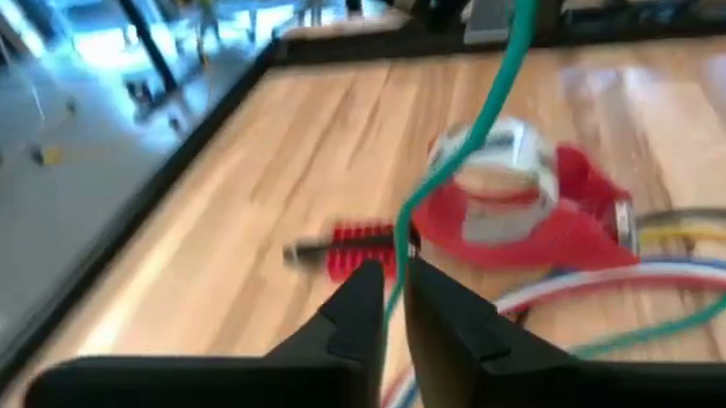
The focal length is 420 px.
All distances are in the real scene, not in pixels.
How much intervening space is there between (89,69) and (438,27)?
13.805 ft

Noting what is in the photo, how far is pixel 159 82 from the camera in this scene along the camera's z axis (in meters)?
2.91

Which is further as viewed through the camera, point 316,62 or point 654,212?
point 316,62

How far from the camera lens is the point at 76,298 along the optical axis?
33.7 centimetres

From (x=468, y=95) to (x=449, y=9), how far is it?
25.5 centimetres

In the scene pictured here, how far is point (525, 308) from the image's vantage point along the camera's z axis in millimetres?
256

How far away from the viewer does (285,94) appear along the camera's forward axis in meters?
0.55

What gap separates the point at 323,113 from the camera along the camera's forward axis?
1.606 feet

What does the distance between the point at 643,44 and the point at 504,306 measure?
1.266 feet

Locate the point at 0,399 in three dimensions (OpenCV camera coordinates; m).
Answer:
(-0.260, 0.140, 0.283)

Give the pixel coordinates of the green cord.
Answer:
[439,175]

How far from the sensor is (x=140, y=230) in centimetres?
39.5

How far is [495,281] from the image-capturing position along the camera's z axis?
10.90 inches

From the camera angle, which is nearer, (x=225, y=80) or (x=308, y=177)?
(x=308, y=177)

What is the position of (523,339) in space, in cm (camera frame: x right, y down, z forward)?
(2.5, 2.1, 6.4)

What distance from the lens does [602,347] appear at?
23.2cm

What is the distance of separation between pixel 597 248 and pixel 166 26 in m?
3.78

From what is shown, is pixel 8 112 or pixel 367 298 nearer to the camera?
pixel 367 298
